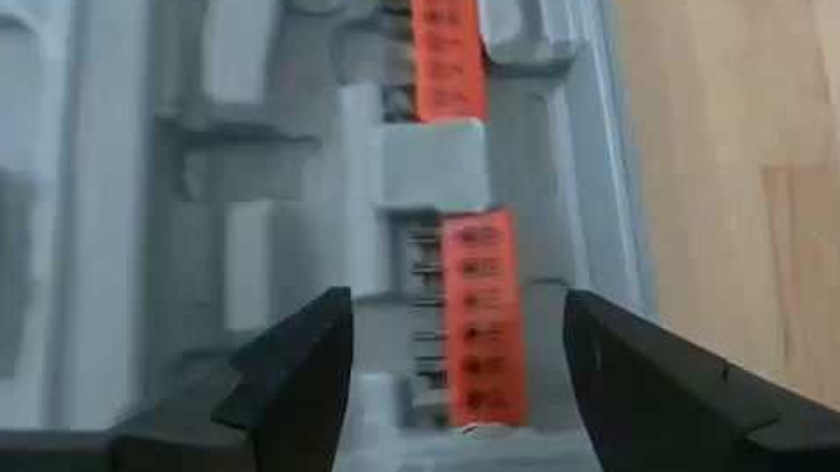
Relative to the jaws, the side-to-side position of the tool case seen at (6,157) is 107 mm to the left.
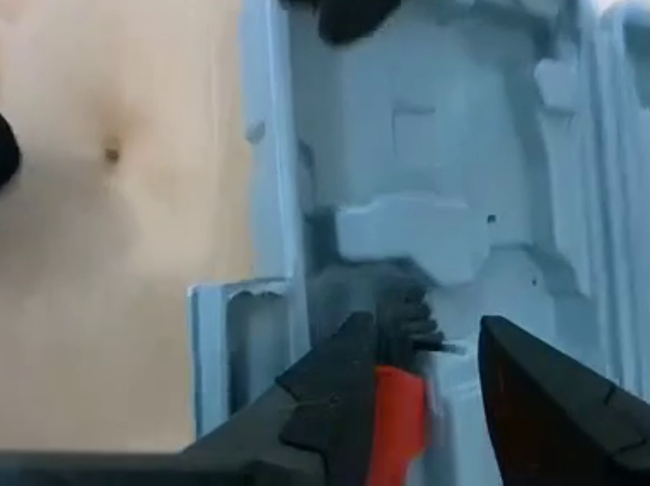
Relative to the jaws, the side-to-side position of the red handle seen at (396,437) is 6 mm to the left.
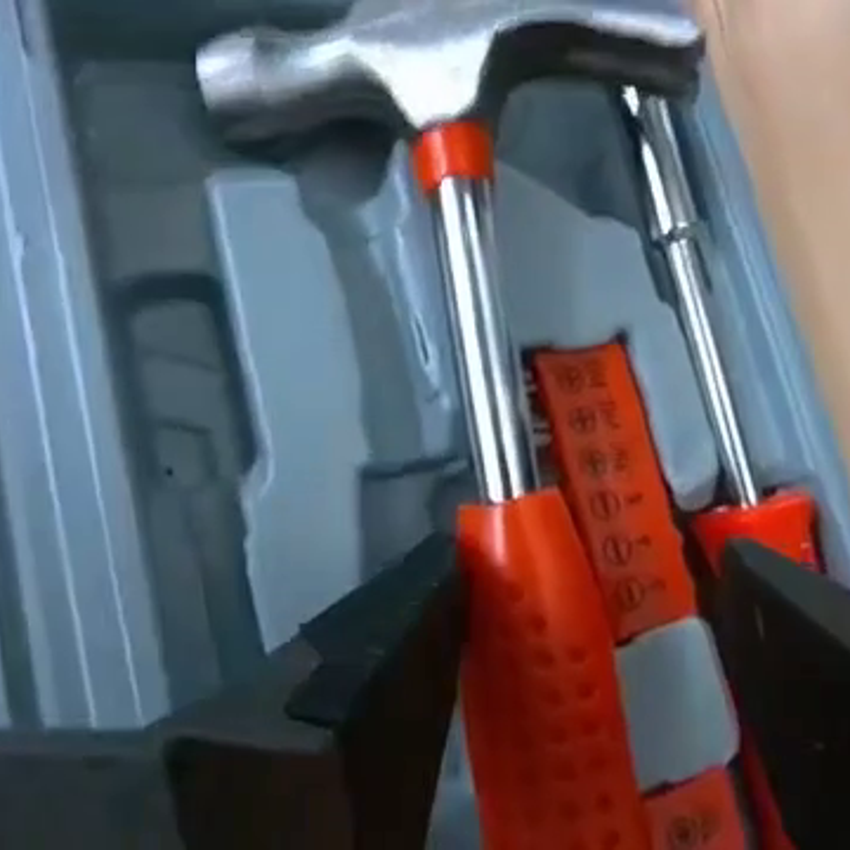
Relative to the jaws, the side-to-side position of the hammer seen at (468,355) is 18 mm to the left.
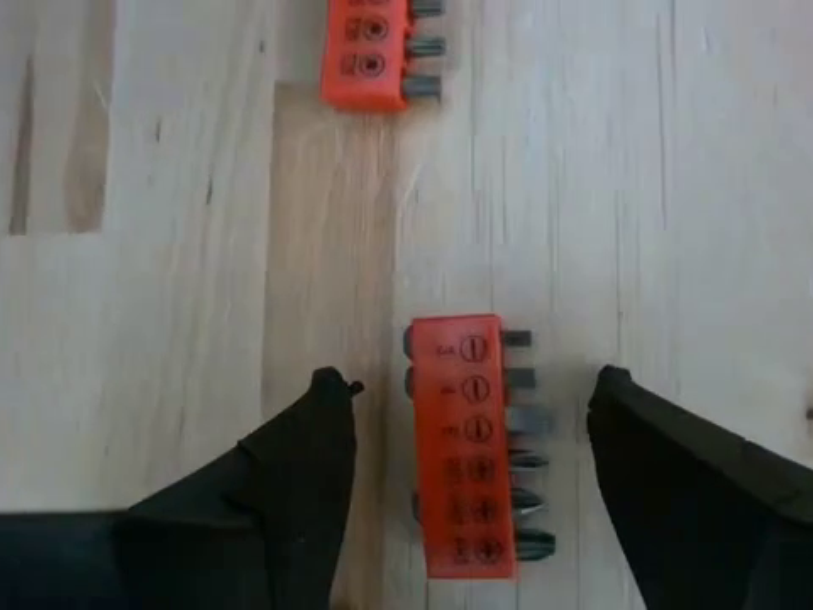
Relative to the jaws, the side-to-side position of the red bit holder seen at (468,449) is 3 mm to the left.
